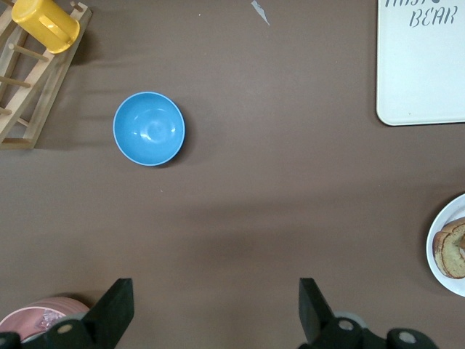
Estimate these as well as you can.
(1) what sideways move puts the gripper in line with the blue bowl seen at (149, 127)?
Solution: left: 15.8 centimeters
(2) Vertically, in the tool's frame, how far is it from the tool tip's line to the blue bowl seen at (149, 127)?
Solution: up: 12.6 centimeters
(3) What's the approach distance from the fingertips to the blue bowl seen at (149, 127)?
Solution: around 40.0 centimeters
